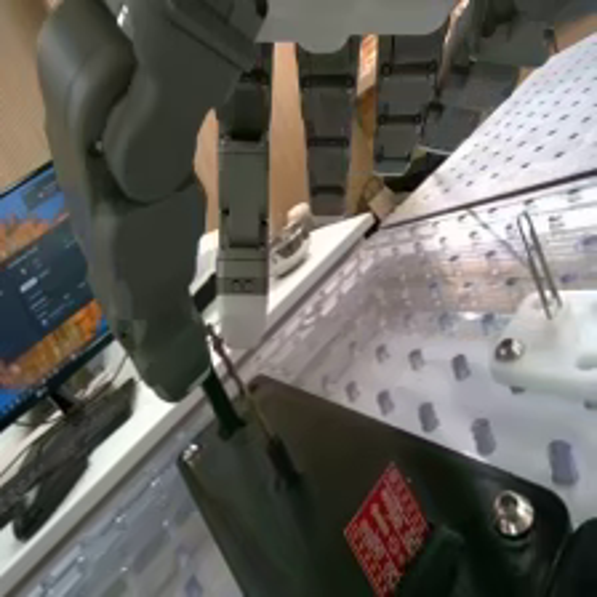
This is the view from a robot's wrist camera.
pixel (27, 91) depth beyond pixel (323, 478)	6.7 feet
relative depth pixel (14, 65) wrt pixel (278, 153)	-2.5 feet
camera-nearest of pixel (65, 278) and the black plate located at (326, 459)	The black plate located at (326, 459)
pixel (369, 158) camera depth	11.1 feet
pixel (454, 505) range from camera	0.3 feet
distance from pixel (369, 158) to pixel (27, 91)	8.4 feet
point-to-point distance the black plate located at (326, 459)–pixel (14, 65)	9.4 feet
